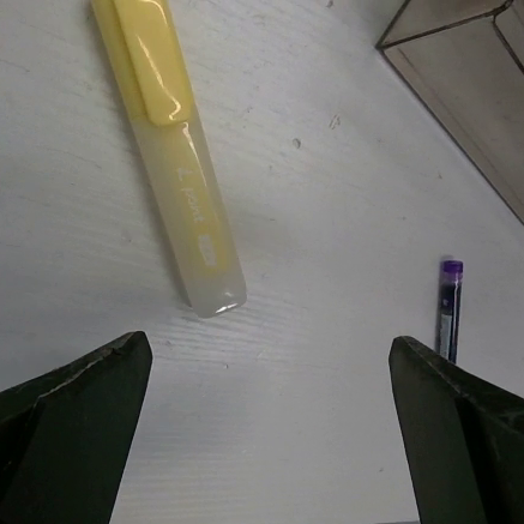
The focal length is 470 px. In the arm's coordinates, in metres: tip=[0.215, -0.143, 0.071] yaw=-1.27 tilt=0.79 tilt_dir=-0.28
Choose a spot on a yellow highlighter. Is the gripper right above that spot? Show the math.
Yellow highlighter: at (180, 180)
Going straight down, the gripper lands at: (213, 307)
Error right in the picture ~ -0.012 m
Error up in the picture ~ 0.051 m
Picture right, in the arm's axes = (cos(yaw), sin(yaw)) = (cos(-1.27), sin(-1.27)) = (0.296, -0.955)
Picture up, in the arm's axes = (-sin(yaw), cos(yaw)) = (0.955, 0.296)
Move = error right * picture right + error up * picture up = -0.012 * (0.296, -0.955) + 0.051 * (0.955, 0.296) = (0.045, 0.027) m
Goal = tip + move = (0.215, -0.143) + (0.045, 0.027) = (0.260, -0.116) m
Distance to move = sqrt(0.045**2 + 0.027**2) = 0.052 m
Lined up (within 0.02 m)? 0.052 >= 0.02, so no
